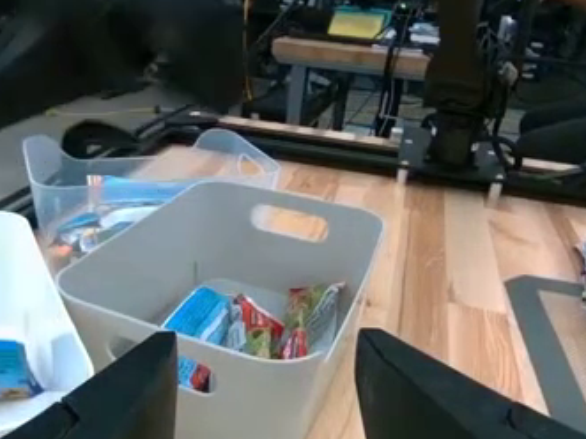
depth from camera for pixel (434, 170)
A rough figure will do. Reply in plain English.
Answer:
Its depth is about 720 millimeters.
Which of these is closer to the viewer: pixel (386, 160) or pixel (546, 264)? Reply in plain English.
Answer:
Should be pixel (546, 264).
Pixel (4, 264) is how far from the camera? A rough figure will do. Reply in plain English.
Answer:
Somewhere near 339 millimeters.
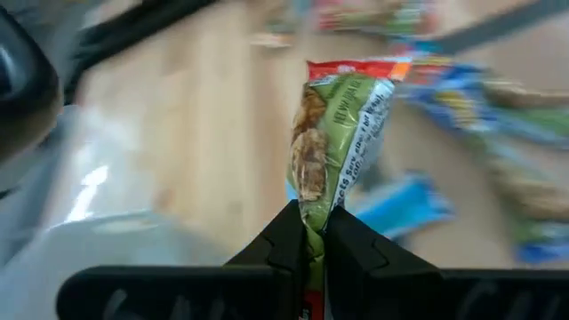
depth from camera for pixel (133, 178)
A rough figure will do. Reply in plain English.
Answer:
Its depth is about 338 millimeters.
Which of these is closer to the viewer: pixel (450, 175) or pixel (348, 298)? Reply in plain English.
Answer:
Should be pixel (348, 298).
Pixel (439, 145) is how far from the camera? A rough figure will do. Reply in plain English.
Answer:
Somewhere near 216 millimeters.
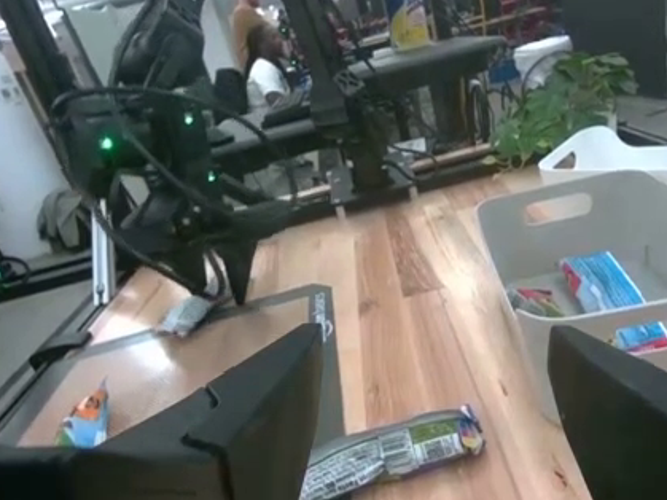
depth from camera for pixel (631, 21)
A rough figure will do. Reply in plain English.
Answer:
Its depth is about 3442 millimeters.
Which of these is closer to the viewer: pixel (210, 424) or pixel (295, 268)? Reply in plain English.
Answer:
Should be pixel (210, 424).
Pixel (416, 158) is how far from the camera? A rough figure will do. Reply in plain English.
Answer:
Somewhere near 813 millimeters.
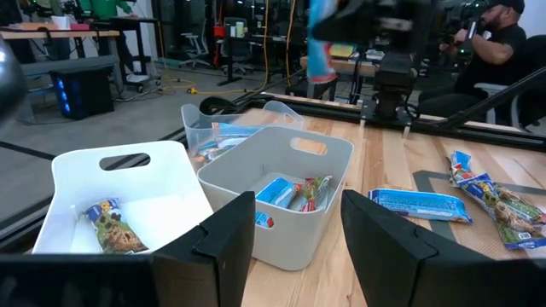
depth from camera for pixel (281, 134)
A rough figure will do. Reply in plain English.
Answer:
Its depth is about 434 millimeters.
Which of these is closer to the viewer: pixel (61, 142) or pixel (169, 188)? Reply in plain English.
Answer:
Should be pixel (169, 188).
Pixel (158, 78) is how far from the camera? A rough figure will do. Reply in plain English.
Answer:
Somewhere near 4298 millimeters.
